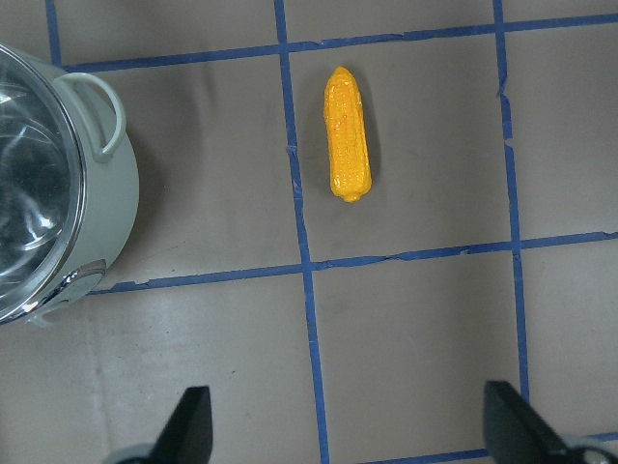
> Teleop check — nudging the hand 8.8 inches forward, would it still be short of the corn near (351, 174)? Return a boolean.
true
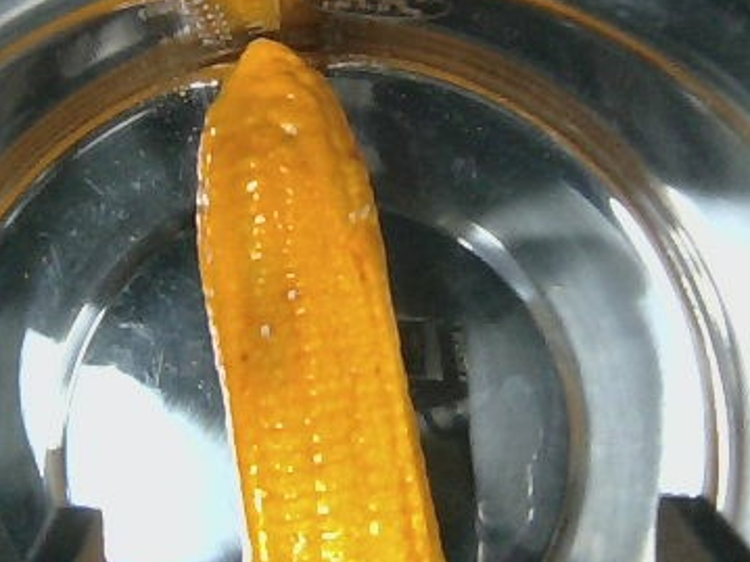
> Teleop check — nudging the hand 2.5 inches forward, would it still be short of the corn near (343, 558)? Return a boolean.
false
